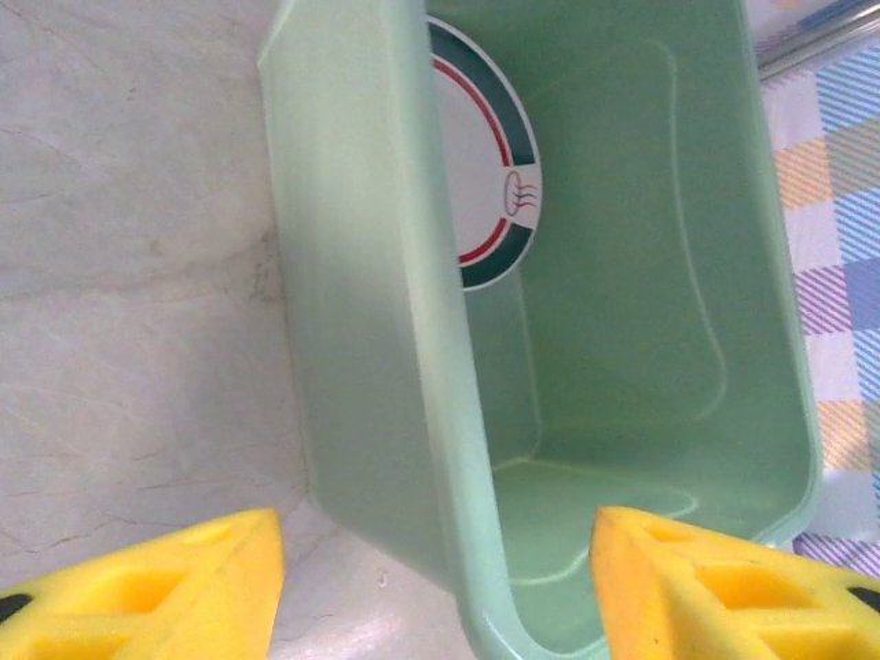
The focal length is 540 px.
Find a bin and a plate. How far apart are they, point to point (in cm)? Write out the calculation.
Bin: pixel (627, 371), depth ≈ 37.9 cm
Plate: pixel (492, 164), depth ≈ 38.8 cm
Offset across the image ≈ 17.6 cm
Depth offset = 38.8 - 37.9 = 0.9 cm
Total distance = √(offset across the image² + depth offset²) = √(17.6² + 0.9²) = 17.6 cm
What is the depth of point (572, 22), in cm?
36.8
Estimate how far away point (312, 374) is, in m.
0.294
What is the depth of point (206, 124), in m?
0.315
